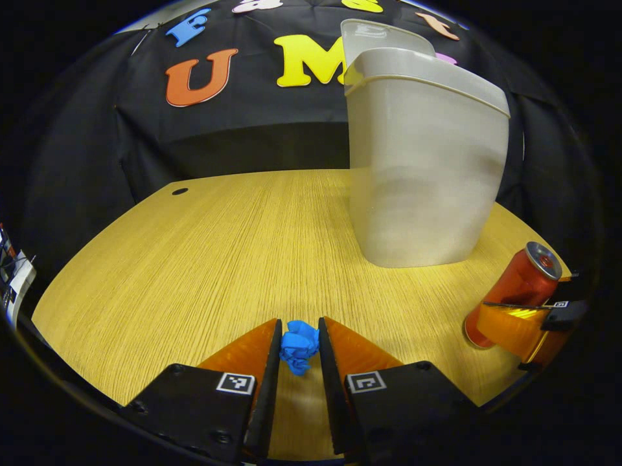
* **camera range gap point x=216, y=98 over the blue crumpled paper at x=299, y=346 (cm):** 34.9
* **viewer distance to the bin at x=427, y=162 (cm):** 14.8
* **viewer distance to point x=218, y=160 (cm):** 57.3
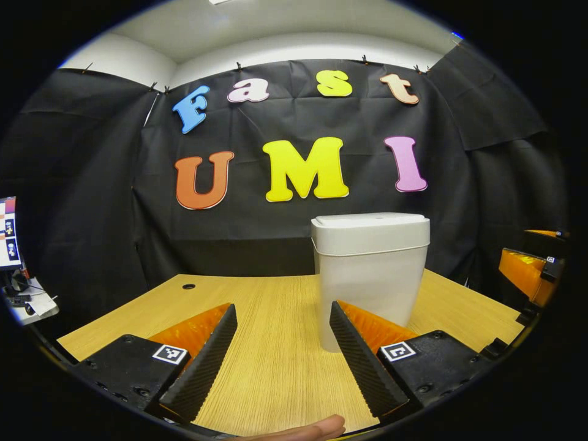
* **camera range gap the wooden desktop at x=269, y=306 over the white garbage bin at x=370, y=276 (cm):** 22.4
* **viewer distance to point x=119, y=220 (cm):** 62.0
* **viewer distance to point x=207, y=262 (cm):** 72.8
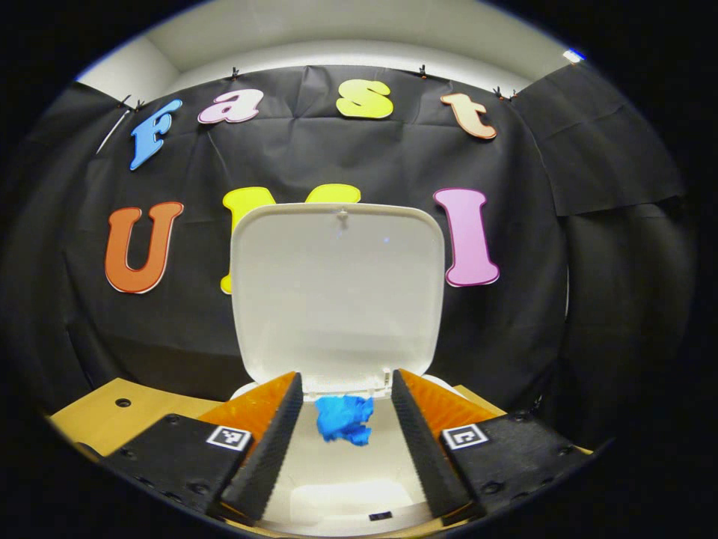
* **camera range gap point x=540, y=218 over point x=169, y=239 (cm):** 13.9
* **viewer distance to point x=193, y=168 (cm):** 47.6
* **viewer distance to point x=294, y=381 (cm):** 12.9
